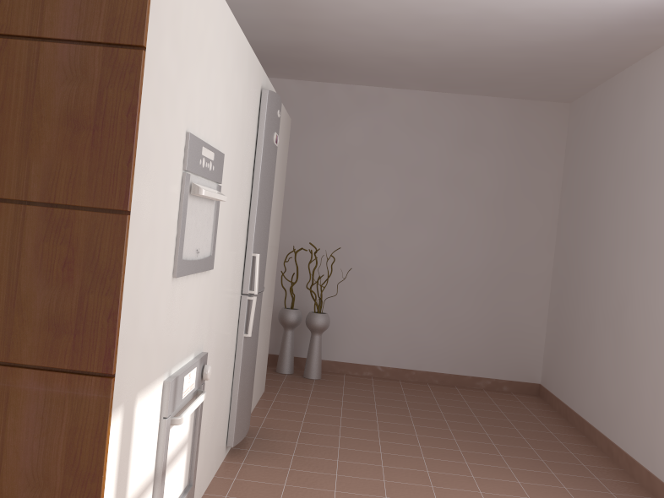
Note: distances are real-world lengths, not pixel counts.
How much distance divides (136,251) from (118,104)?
14.6 inches

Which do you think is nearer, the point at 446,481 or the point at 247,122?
the point at 247,122

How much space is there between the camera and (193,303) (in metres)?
2.66

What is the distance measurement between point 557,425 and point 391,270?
6.18 ft

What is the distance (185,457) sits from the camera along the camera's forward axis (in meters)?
2.75

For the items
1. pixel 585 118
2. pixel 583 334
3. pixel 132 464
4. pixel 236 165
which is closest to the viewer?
pixel 132 464

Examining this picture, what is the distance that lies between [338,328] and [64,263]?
15.8 feet

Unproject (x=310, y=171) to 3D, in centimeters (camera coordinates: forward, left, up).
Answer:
(650, 19, 67)

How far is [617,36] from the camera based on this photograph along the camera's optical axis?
439cm

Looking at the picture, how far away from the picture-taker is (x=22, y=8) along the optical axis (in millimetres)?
1797

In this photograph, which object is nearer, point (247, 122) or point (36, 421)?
point (36, 421)

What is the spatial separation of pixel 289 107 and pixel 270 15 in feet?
6.28

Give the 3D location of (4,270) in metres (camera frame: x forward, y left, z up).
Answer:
(1.81, 0.80, -0.05)

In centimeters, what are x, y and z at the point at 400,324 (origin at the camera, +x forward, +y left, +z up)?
(650, -59, -65)

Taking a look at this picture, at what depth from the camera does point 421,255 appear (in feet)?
21.3

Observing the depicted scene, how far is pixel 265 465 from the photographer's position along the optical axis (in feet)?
12.4

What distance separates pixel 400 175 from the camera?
6474mm

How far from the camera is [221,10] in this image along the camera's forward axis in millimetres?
2645

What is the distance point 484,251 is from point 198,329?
13.4ft

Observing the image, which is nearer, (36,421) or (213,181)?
(36,421)

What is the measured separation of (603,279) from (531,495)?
1891 mm

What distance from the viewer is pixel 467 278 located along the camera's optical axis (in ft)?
21.2

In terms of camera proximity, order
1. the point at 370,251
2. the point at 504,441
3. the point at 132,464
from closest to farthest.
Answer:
the point at 132,464 < the point at 504,441 < the point at 370,251
